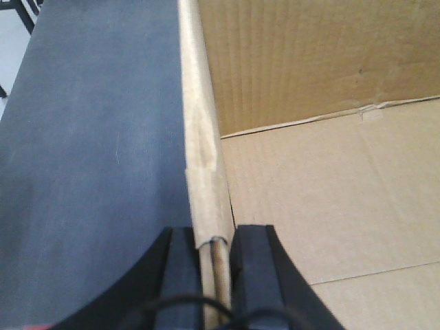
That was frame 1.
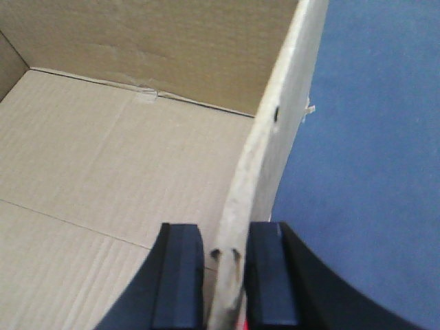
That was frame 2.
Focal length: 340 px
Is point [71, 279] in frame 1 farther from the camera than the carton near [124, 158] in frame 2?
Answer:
Yes.
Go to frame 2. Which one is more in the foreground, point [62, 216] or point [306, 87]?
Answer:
Point [306, 87].
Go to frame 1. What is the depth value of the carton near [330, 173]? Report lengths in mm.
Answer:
305 mm.
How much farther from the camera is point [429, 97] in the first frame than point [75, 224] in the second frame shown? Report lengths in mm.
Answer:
44 mm.
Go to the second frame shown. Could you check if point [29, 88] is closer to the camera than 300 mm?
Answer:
No.
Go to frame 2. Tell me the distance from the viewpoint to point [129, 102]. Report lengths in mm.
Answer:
348 mm.
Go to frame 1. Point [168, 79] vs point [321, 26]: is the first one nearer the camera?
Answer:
No.
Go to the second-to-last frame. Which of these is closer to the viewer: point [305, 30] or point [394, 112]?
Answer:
Point [305, 30].
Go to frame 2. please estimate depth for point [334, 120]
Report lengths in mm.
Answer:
532 mm.
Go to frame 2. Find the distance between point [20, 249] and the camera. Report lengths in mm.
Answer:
284 mm.
